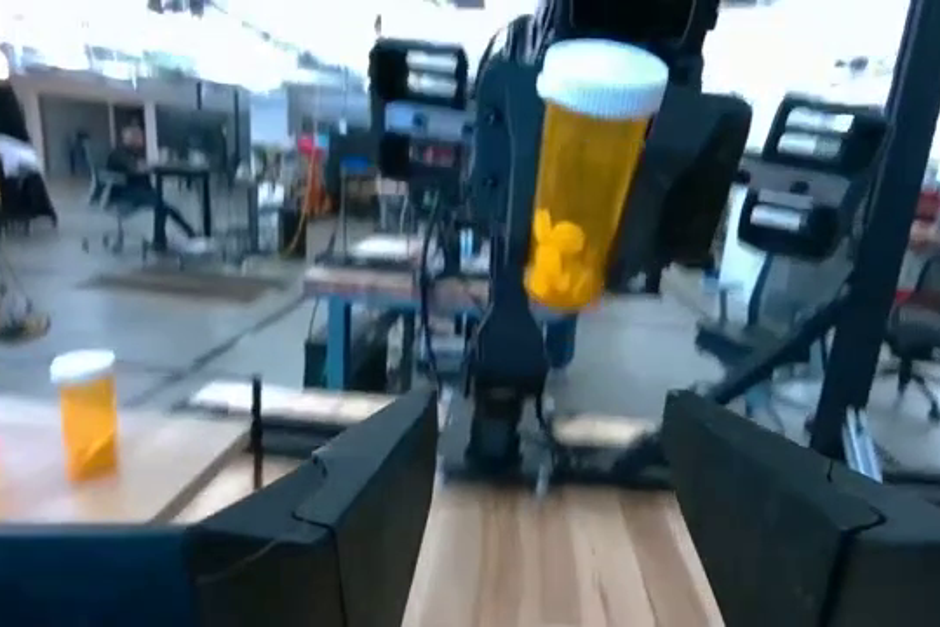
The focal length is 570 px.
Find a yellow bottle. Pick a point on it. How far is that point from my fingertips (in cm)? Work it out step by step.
Where the fingertips would meet: at (562, 416), depth ≈ 11.0 cm
Yellow bottle: at (82, 368), depth ≈ 28.7 cm
Forward = object depth − fingertip depth = 28.7 − 11.0 = 17.7 cm
Right of the fingertips ≈ -23.0 cm
Down from the fingertips ≈ 0.7 cm
Total distance = √(forward² + right² + down²) = √(17.7² + (-23.0)² + 0.7²) = 29.0 cm
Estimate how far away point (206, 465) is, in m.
0.317
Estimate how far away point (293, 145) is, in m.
4.710
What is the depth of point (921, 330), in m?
3.247
